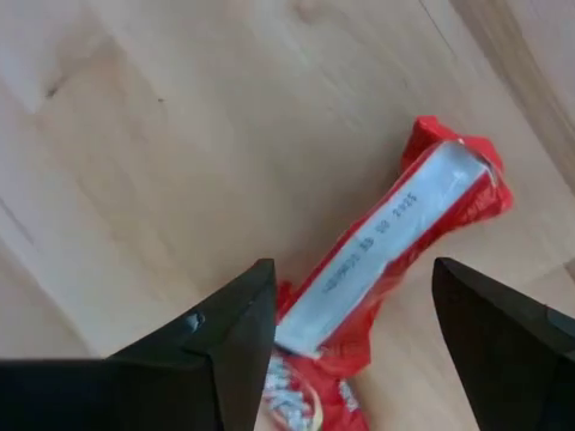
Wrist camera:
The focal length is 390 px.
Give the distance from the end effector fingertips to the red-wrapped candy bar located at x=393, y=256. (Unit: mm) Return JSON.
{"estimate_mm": 13}

